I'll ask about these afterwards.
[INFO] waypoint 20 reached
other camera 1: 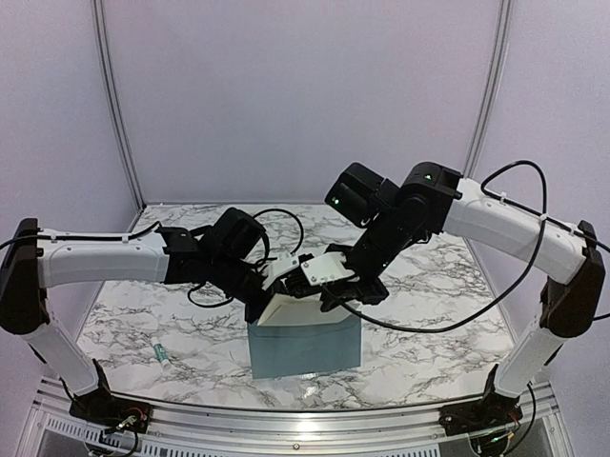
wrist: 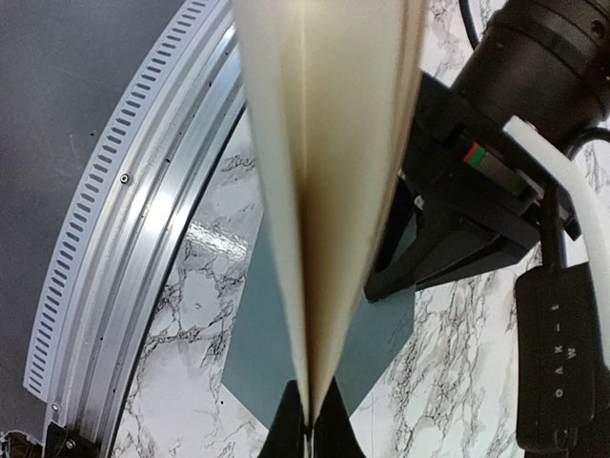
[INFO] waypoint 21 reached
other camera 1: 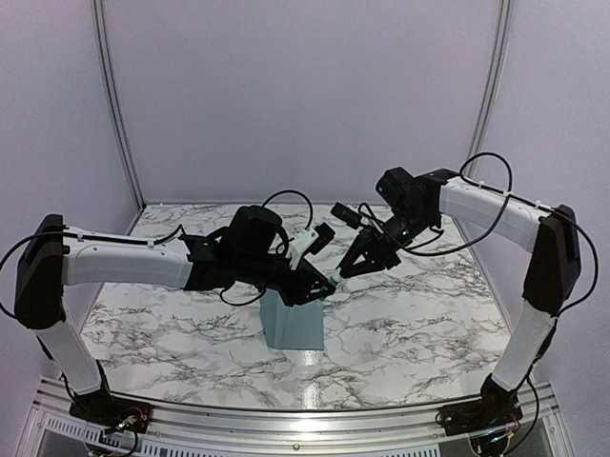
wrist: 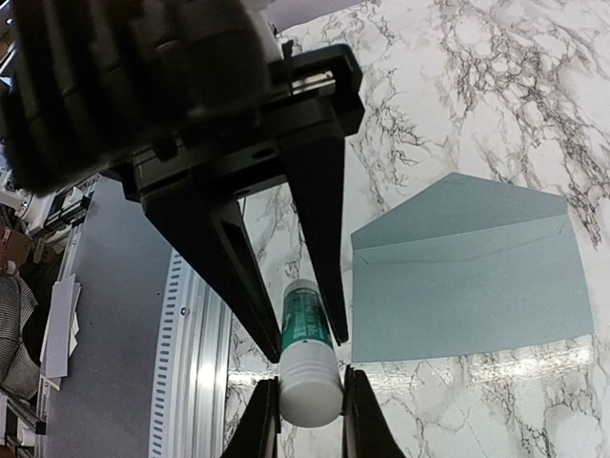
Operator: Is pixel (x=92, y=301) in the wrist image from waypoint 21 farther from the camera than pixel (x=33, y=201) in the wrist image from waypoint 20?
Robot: Yes.
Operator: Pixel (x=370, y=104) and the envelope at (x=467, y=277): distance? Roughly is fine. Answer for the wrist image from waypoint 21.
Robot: 10 inches.
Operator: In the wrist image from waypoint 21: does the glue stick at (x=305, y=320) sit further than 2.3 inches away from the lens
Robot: Yes.
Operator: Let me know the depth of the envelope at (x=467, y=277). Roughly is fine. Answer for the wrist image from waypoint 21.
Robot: 10 inches.
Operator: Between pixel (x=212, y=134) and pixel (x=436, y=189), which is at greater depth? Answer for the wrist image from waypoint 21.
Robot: Pixel (x=436, y=189).
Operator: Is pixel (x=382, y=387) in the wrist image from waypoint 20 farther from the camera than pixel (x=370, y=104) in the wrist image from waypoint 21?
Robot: No.
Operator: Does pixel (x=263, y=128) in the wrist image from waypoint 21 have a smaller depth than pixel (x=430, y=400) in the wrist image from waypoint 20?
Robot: Yes.
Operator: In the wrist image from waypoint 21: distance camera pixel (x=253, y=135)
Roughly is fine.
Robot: 4 inches.
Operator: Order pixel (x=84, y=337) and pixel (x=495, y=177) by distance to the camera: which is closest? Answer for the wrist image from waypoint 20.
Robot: Pixel (x=495, y=177).
